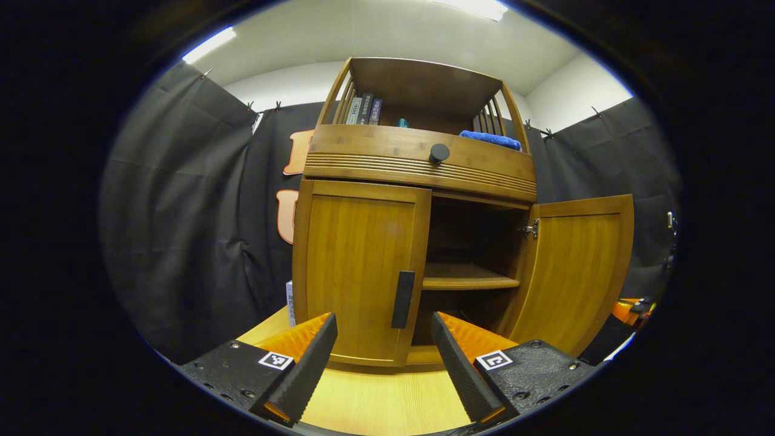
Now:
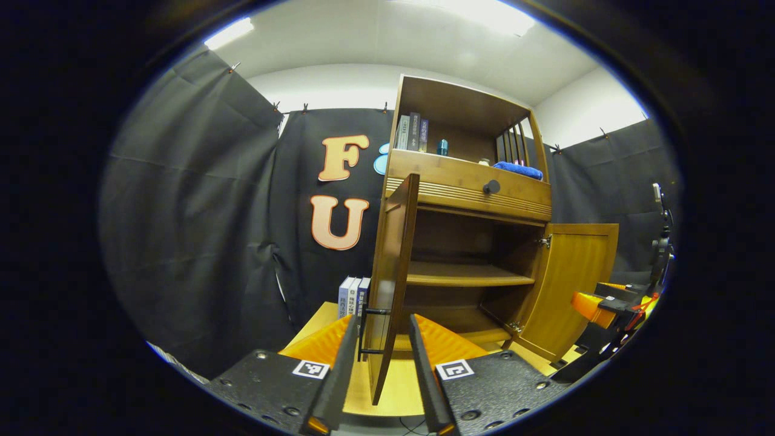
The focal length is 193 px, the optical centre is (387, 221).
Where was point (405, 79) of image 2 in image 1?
[354, 59]
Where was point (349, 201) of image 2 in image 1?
hidden
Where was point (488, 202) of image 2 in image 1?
[437, 174]
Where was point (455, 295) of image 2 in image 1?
[427, 298]
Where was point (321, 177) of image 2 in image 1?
[285, 171]
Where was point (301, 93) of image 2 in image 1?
[279, 93]
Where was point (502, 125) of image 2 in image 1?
[476, 102]
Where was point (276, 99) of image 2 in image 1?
[251, 99]
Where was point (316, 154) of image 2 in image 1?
[284, 149]
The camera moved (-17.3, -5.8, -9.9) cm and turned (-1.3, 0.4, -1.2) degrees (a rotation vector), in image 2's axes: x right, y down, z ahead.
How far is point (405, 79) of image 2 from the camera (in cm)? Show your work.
In image 1: (354, 59)
Lens distortion: too large to triangulate
Depth by eye: about 54.5 cm
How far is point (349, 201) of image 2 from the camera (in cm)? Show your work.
In image 1: hidden, so can't triangulate
Depth by eye: about 100.8 cm
